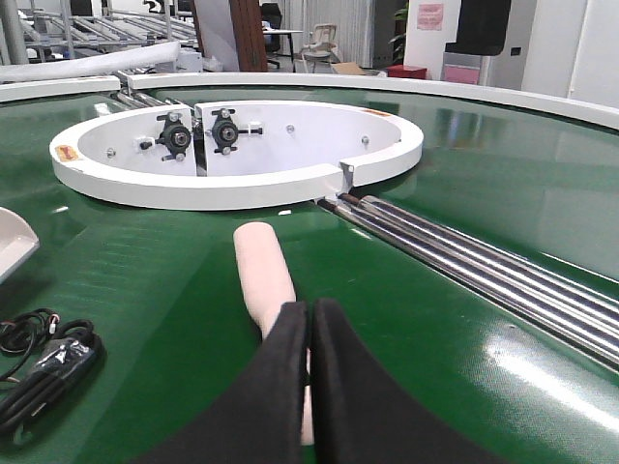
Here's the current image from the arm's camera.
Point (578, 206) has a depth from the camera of 66 cm.
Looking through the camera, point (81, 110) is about 118 cm away.
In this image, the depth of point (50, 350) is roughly 34 cm.
